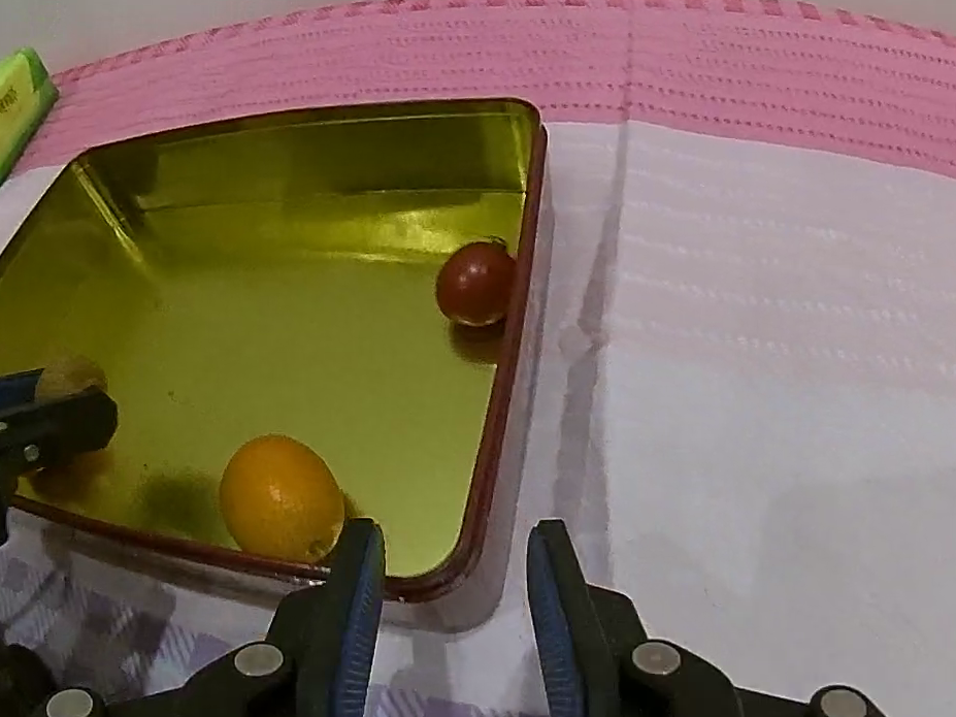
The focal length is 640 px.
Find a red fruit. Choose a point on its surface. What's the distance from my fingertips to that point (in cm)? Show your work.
Where the fingertips would meet: pixel (459, 552), depth ≈ 12.9 cm
Red fruit: pixel (476, 278), depth ≈ 20.4 cm
Ahead = object depth - fingertip depth = 20.4 - 12.9 = 7.5 cm
Right of the fingertips ≈ 0.6 cm
Down from the fingertips ≈ -6.9 cm
Total distance = √(ahead² + right² + down²) = √(7.5² + 0.6² + (-6.9)²) = 10.2 cm
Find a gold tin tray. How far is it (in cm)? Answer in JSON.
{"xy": [241, 273], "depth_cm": 26.1}
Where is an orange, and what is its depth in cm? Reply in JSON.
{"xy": [282, 496], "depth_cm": 16.4}
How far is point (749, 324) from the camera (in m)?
0.204
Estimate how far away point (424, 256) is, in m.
0.246
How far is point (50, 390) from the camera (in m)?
0.174
